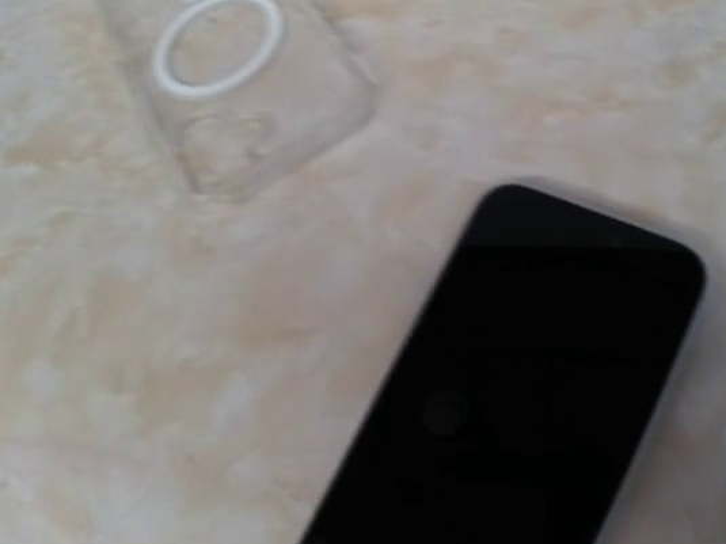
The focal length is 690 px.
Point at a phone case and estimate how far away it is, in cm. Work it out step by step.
Pixel: (246, 82)
Endpoints: (142, 106), (309, 3)
Span in pixels = sqrt((309 - 142)^2 + (106 - 3)^2) = 196 px
Real span ≈ 7.8 cm
Distance = focal length * real span / span in pixels = 690 * 7.8 / 196 = 27.5 cm
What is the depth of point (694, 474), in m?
0.17
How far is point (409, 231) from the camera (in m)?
0.21
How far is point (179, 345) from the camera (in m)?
0.21
